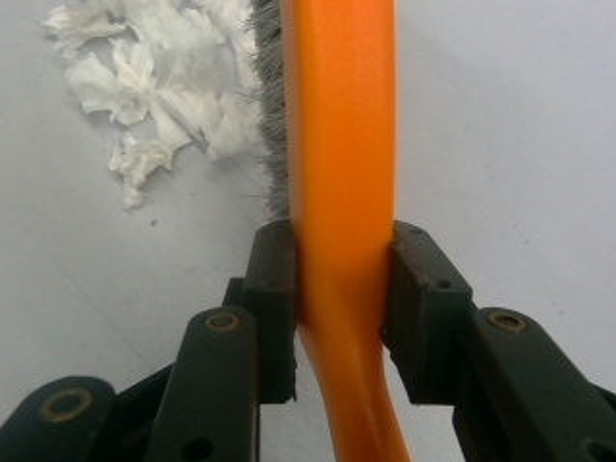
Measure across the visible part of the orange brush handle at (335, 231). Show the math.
True span ≈ 2.1 cm
Endpoints: (297, 233), (391, 230)
Span in the image = √((391 - 297)² + (233 - 230)²) = 94 px
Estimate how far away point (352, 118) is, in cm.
8.6
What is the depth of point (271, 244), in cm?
9.4
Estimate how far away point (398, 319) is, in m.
0.087
